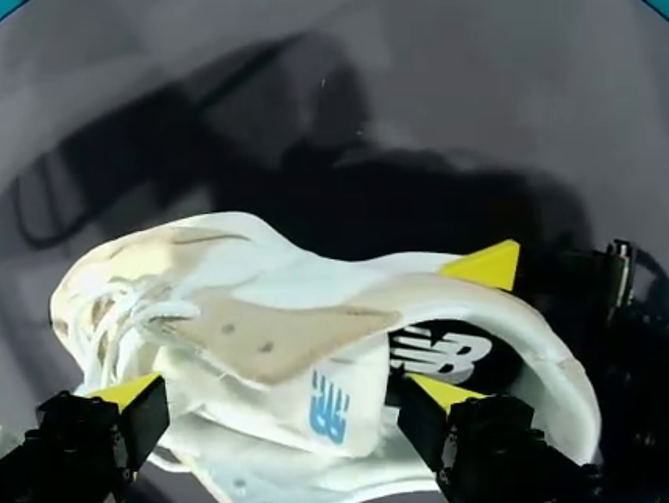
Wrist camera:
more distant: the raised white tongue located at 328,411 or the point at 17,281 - the point at 17,281
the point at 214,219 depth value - 6.9 in
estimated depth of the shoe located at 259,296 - 4.1 in
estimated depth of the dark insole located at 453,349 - 5.7 in
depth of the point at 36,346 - 8.9 in
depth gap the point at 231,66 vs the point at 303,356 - 3.7 in
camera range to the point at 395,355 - 5.9 in
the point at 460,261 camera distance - 5.7 in
